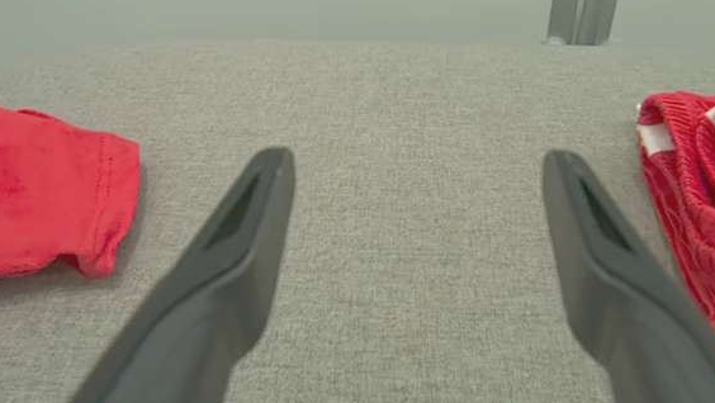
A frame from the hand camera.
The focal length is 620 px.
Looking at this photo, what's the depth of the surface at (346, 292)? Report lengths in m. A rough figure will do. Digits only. 0.26
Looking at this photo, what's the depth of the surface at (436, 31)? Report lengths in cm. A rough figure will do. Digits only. 74
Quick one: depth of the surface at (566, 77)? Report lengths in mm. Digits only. 395
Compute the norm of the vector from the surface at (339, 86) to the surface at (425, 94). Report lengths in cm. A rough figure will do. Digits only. 6
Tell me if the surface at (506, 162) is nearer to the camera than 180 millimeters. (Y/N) N
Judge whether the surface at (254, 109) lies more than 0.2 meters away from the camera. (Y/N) Y
